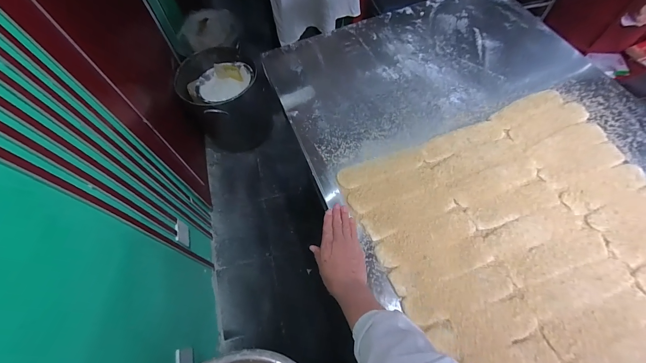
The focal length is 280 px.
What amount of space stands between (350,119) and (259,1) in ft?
6.47

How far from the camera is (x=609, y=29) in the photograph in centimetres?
142.5

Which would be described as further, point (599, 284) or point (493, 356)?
point (599, 284)

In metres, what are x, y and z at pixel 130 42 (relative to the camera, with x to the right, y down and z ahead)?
(-0.806, -0.582, 1.193)

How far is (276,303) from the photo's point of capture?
127.8 cm

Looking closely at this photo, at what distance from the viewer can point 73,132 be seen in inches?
26.66

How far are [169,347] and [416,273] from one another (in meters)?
0.74

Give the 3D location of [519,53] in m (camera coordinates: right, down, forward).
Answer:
(0.554, -0.362, 0.801)

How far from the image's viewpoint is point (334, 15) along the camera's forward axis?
137.1cm

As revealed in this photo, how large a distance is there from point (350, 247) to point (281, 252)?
0.90m

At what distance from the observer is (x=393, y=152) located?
0.66m

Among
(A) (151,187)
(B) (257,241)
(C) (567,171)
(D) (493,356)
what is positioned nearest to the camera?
(D) (493,356)

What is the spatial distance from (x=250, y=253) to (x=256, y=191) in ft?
1.11

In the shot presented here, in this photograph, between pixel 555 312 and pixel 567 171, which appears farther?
pixel 567 171

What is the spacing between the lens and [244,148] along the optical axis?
1.65m

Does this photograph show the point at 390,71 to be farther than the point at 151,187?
No

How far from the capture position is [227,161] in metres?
1.64

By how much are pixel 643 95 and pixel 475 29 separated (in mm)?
1772

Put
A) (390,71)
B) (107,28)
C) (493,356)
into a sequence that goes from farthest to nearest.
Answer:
(107,28) > (390,71) > (493,356)

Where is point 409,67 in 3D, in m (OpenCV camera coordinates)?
(0.238, -0.316, 0.787)

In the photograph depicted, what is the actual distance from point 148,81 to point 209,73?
0.917ft

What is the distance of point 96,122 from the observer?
0.75 m

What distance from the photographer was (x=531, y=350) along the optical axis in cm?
47.1
